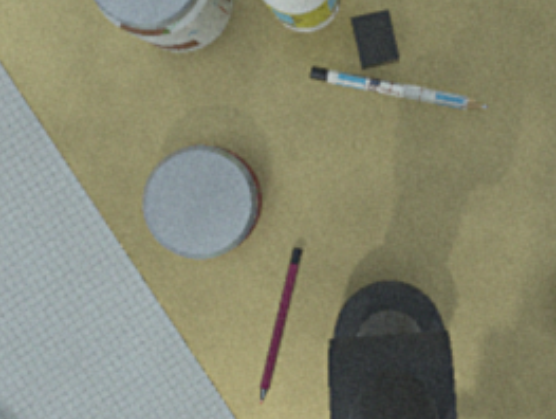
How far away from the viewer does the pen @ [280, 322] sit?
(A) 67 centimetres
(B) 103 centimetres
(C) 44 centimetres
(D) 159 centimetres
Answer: A
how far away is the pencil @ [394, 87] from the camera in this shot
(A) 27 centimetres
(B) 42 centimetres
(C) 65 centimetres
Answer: C
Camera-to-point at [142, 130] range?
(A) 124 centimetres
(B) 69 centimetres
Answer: B
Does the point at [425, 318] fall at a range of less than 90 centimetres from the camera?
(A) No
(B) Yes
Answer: B
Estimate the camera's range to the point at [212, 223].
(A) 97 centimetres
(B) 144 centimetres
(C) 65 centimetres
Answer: C
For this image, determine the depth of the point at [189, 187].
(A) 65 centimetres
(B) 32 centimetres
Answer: A
